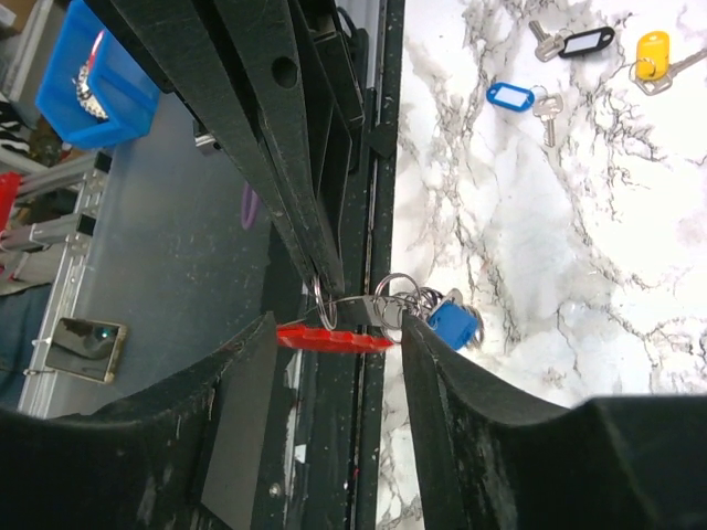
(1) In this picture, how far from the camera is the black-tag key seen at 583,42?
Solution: Around 38 cm
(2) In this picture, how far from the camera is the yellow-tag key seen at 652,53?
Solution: Around 35 cm
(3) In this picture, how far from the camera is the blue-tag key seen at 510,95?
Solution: Around 41 cm
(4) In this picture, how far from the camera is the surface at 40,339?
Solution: Around 68 cm
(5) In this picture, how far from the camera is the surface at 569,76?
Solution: Around 39 cm
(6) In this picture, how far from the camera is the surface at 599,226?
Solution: Around 34 cm
